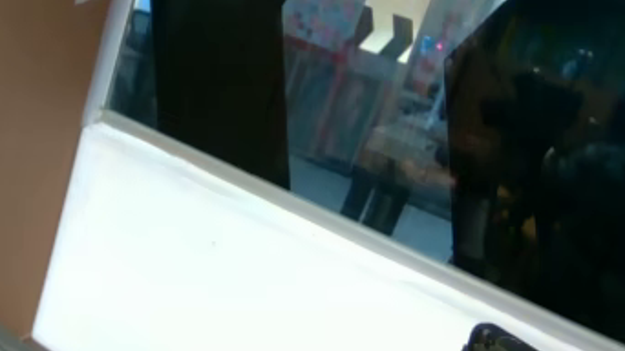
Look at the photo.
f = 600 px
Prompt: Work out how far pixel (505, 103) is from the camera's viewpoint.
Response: ~688 millimeters

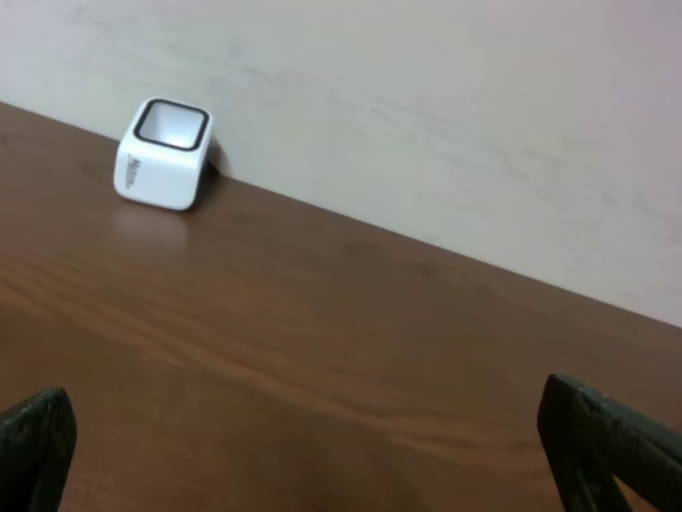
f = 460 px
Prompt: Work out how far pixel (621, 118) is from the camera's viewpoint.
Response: ~545 millimeters

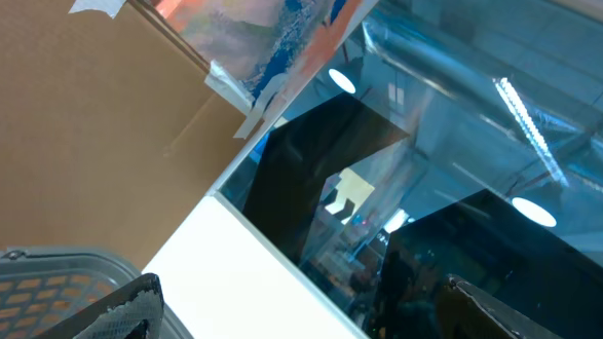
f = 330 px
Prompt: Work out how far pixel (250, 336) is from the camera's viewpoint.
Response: ~765 millimeters

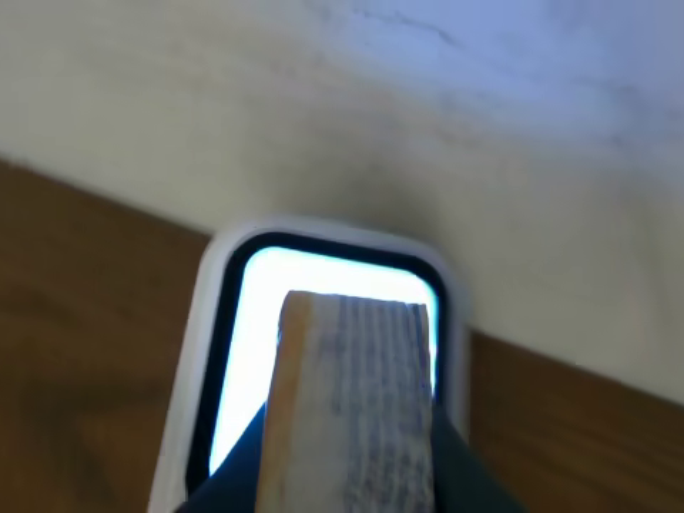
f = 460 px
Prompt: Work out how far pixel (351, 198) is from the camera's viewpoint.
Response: ~186 millimeters

